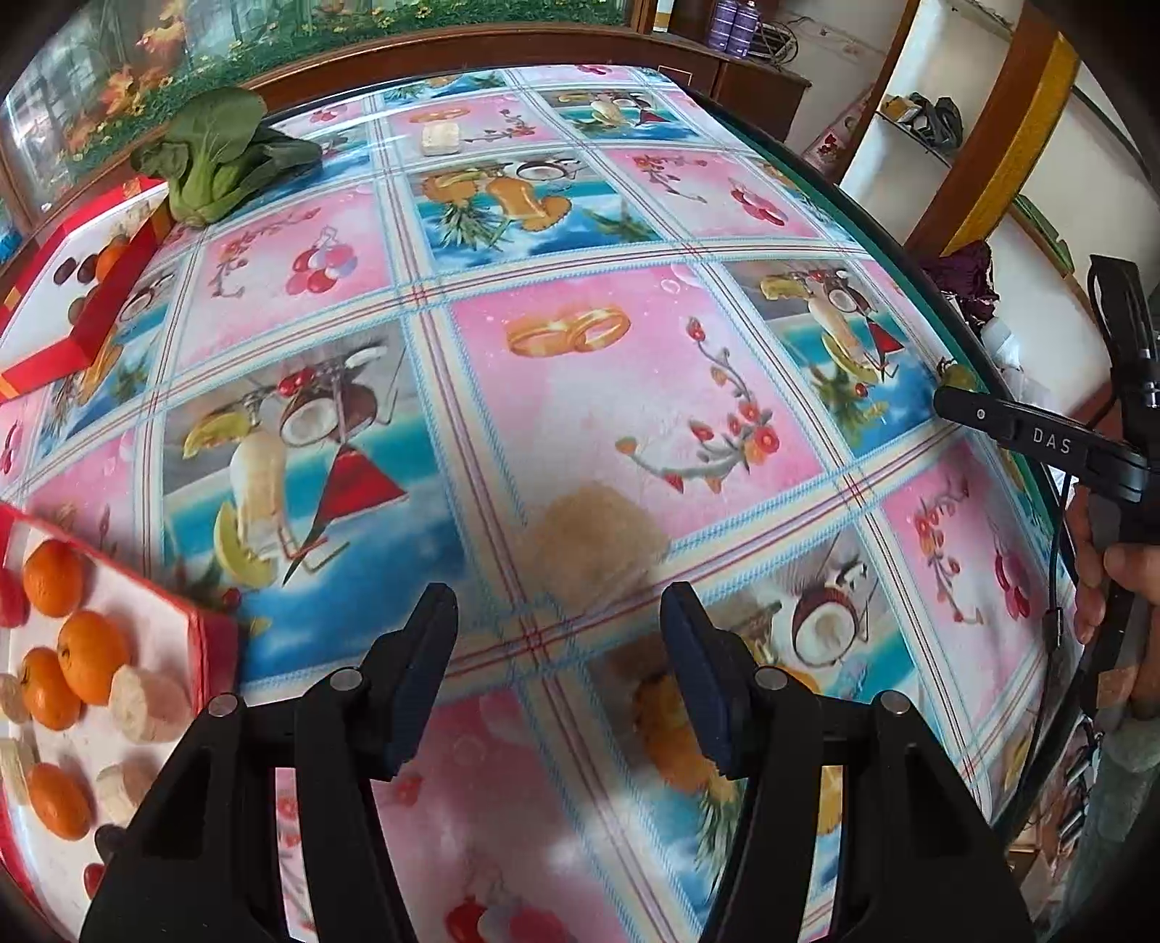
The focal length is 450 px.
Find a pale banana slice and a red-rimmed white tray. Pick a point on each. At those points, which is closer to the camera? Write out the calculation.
Pale banana slice: at (594, 535), depth ≈ 14.0 cm
Red-rimmed white tray: at (212, 645), depth ≈ 9.2 cm
Comparison: 9.2 < 14.0
Closer: red-rimmed white tray
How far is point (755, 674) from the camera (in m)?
0.076
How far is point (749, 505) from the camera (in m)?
0.153
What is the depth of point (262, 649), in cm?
11.5
